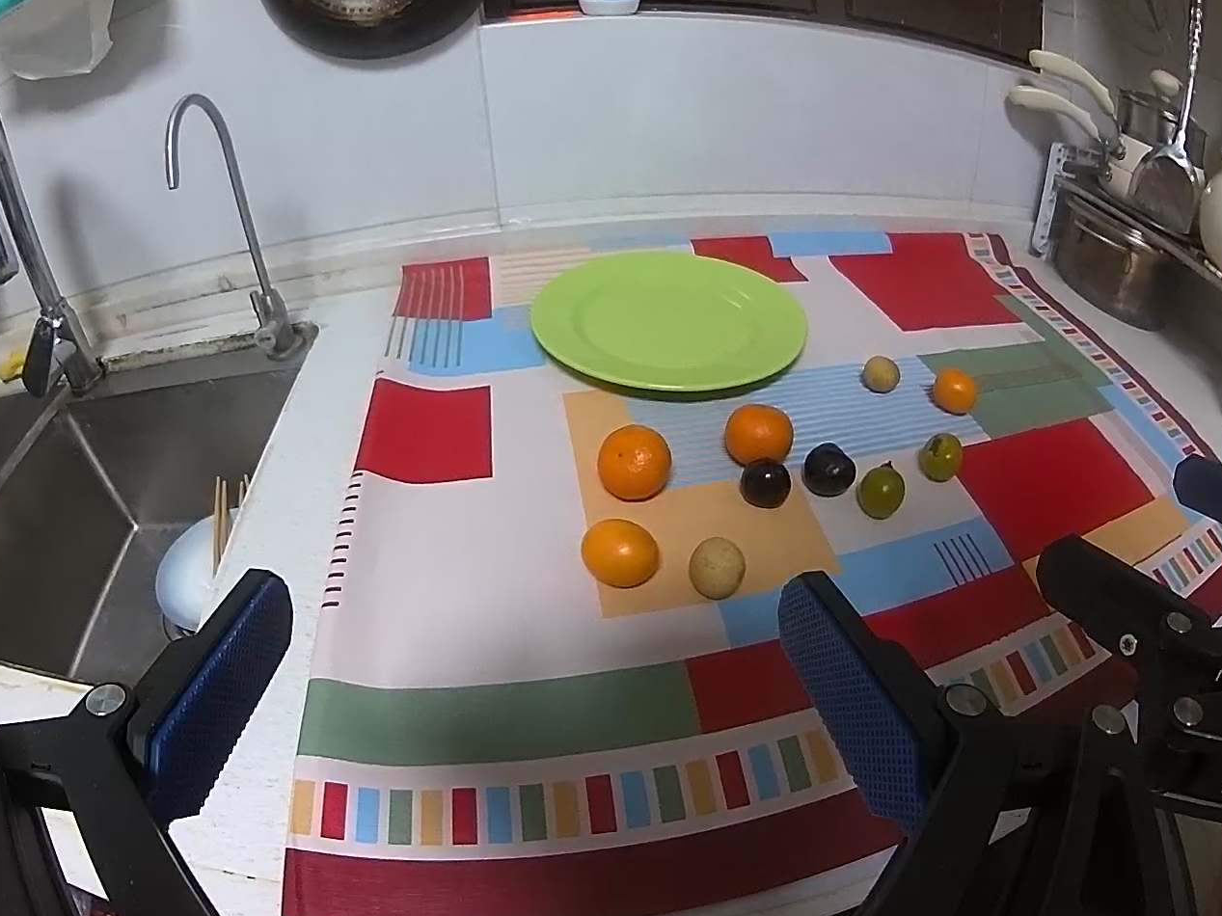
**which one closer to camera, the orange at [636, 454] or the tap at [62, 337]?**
The orange

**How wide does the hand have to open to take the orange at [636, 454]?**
0.039 meters

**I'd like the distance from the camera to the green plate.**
0.472 meters

